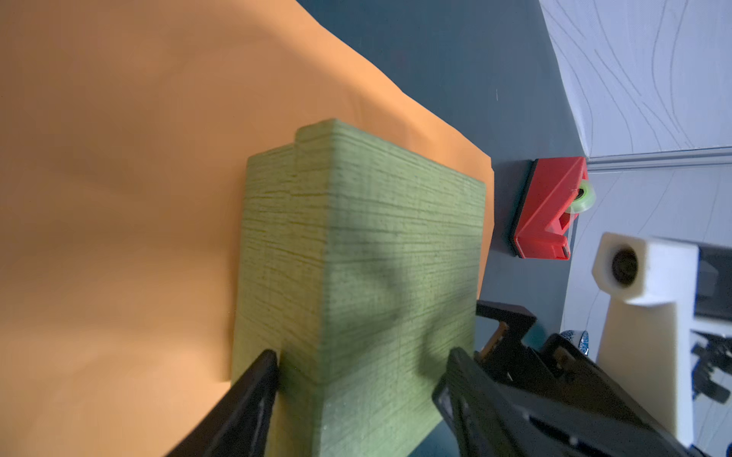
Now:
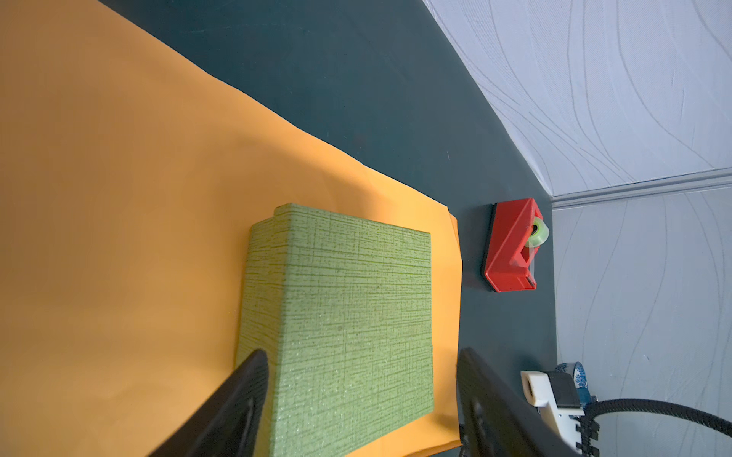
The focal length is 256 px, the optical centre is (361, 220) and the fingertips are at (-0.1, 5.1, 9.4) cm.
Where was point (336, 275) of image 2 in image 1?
[393, 242]
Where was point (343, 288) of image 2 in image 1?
[401, 260]
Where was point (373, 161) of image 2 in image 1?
[411, 88]
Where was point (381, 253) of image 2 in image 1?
[441, 208]
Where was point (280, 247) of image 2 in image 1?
[313, 196]
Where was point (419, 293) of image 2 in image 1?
[471, 260]
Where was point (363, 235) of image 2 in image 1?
[425, 182]
